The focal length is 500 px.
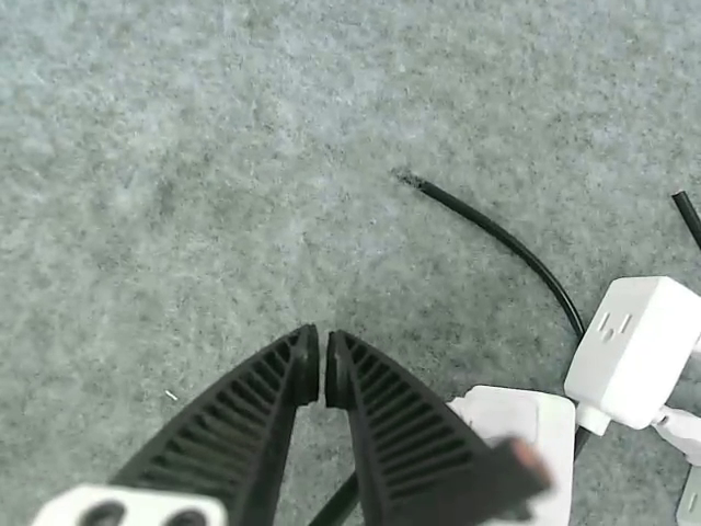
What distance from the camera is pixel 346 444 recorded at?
163mm

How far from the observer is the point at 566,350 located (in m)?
0.18

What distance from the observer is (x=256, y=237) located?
0.572 ft

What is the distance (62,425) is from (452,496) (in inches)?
4.99

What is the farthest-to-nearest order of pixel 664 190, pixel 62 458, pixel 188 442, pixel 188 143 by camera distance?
pixel 664 190, pixel 188 143, pixel 62 458, pixel 188 442

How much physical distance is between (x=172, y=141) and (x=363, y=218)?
7.3cm

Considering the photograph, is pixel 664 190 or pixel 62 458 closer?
pixel 62 458

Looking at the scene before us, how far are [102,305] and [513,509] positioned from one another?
13.6 cm

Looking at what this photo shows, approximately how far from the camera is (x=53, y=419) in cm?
15.0

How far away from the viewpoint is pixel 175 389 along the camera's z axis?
6.22 inches

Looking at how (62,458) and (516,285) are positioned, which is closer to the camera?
(62,458)

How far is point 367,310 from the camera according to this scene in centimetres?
17.5

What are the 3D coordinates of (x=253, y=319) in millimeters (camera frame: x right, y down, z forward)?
(-31, 21, 167)

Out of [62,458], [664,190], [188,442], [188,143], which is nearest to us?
[188,442]

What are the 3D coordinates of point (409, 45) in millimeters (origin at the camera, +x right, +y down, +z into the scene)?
(26, -87, 205)

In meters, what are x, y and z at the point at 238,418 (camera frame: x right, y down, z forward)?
(-0.020, 0.031, 0.095)

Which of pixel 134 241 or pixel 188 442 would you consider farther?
pixel 134 241

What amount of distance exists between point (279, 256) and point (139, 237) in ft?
0.15

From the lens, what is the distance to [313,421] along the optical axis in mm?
162

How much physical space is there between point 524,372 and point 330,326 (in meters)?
0.07

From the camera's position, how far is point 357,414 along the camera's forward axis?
0.10 metres

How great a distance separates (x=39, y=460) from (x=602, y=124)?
0.787 feet

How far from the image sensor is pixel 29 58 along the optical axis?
17.4cm
